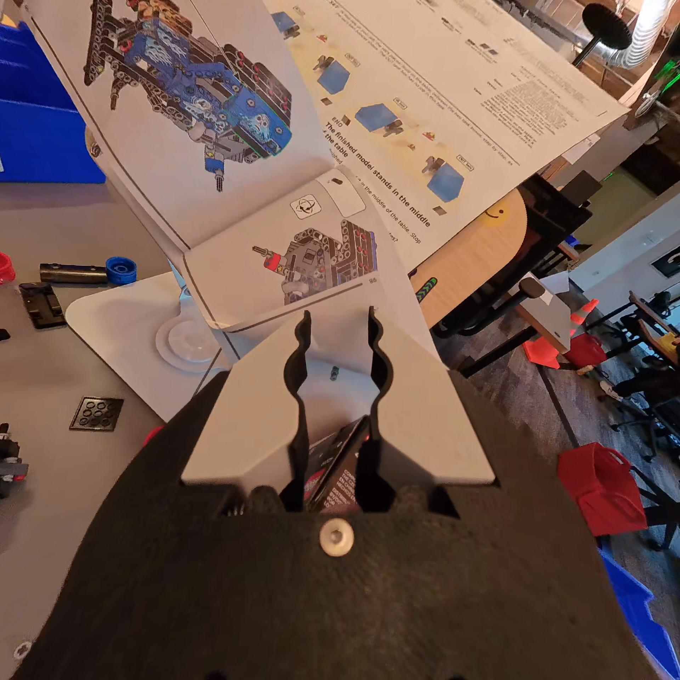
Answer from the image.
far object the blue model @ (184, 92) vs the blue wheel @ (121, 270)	The blue wheel.
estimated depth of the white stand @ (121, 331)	12.7 inches.
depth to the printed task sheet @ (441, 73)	9.5 inches.
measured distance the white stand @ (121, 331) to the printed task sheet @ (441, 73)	16.0 inches.
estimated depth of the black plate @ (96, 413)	10.7 inches.
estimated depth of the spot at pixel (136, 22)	6.8 inches.
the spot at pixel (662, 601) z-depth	63.6 inches.
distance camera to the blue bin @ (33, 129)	13.2 inches.
